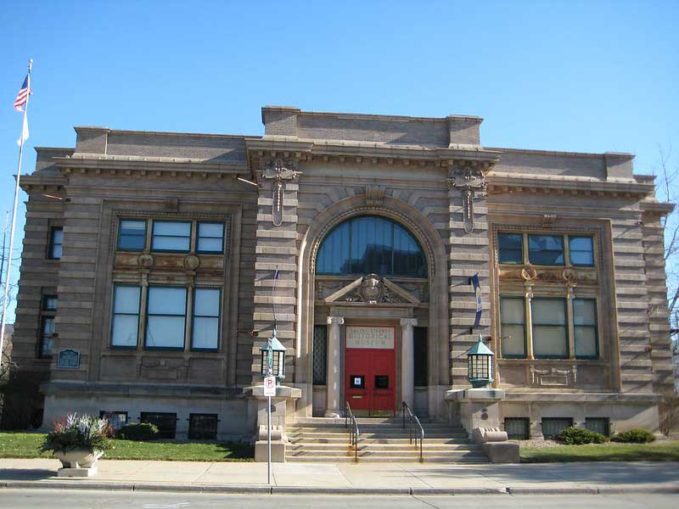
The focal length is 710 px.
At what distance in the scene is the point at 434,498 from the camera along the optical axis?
16.4 metres

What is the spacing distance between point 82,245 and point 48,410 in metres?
6.69

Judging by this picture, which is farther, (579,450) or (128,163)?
(128,163)

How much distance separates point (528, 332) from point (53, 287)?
21.0 meters

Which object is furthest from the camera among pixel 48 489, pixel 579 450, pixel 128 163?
pixel 128 163

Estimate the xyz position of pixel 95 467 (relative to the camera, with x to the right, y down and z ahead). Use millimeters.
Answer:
(-6255, 5471, 18219)

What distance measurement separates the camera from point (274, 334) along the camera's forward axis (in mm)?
25328

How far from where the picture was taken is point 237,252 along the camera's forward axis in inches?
1174

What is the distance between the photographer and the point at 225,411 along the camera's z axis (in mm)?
28219

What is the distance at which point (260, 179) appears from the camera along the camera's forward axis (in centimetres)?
2741

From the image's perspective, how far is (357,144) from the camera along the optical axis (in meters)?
27.9

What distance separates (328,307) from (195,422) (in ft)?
23.3

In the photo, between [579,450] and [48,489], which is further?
[579,450]

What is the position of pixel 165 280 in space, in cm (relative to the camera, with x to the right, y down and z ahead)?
(-729, 108, 2969)

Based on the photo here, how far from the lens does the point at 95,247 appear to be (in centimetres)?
2941

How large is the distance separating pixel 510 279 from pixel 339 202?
826 cm

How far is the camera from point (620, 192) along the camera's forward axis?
30922 mm

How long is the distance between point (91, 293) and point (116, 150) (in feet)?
20.8

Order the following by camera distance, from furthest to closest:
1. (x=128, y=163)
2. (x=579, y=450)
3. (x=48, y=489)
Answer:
(x=128, y=163) → (x=579, y=450) → (x=48, y=489)

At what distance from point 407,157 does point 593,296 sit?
1034cm

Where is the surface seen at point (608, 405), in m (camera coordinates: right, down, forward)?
(10.94, 6.17, 28.94)

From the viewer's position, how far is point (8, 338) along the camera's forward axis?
6612cm
